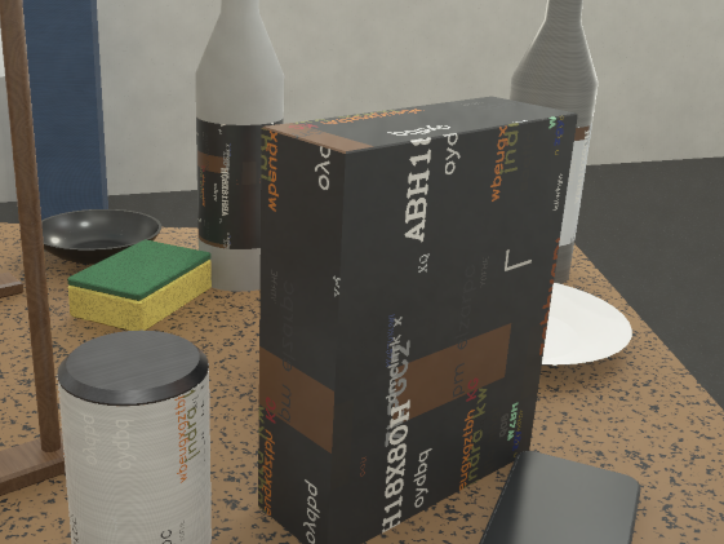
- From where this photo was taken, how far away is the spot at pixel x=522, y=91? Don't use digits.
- Thirty inches.
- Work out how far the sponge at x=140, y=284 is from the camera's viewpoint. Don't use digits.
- Twenty-seven inches.
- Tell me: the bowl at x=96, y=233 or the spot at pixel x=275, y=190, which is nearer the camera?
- The spot at pixel x=275, y=190.
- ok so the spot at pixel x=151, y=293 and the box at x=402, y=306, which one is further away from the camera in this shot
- The spot at pixel x=151, y=293.
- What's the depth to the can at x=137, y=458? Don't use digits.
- Fourteen inches.
